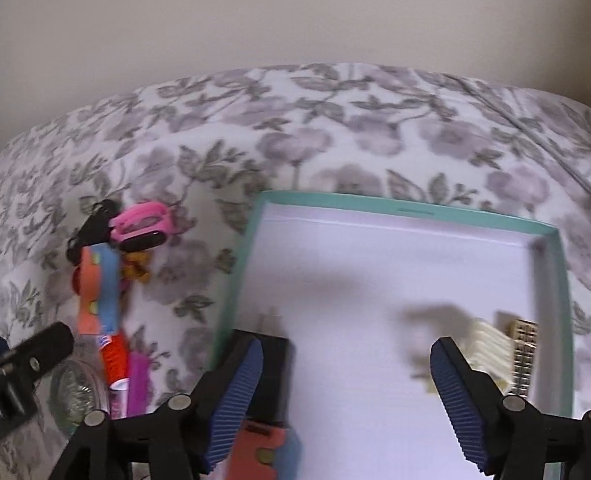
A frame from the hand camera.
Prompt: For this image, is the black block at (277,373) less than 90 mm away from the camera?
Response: no

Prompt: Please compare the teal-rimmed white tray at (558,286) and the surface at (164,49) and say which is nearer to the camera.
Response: teal-rimmed white tray at (558,286)

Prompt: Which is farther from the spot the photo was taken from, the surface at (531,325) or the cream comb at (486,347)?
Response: surface at (531,325)

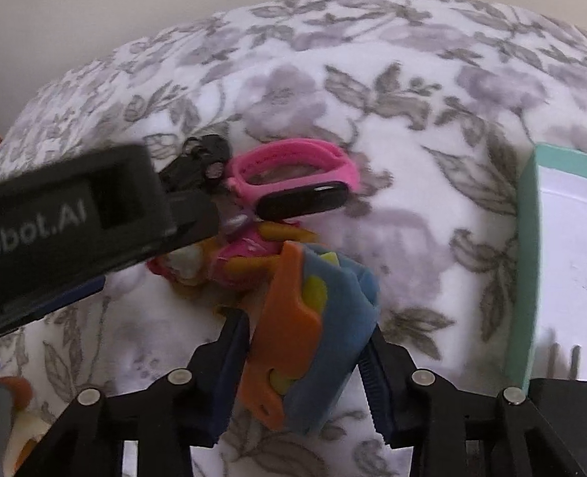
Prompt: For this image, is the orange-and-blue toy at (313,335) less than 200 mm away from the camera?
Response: yes

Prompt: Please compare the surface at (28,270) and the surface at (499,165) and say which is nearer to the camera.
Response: surface at (28,270)

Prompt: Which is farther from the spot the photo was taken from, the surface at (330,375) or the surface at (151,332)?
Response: surface at (151,332)

